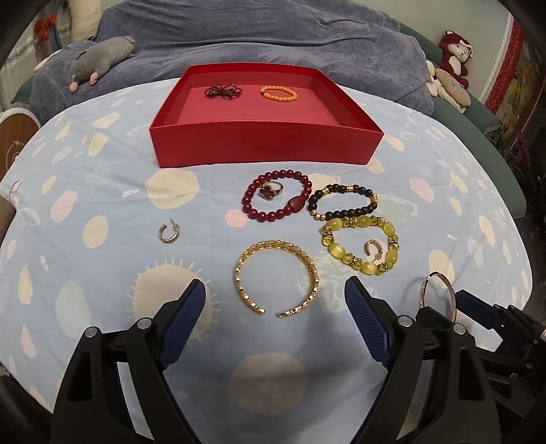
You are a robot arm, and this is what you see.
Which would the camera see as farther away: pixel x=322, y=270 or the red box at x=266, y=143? The red box at x=266, y=143
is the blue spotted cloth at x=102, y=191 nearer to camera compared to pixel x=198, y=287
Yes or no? No
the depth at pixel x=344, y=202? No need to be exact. 195 millimeters
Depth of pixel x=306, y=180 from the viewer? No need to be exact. 199 millimeters
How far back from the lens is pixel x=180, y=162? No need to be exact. 187 millimeters
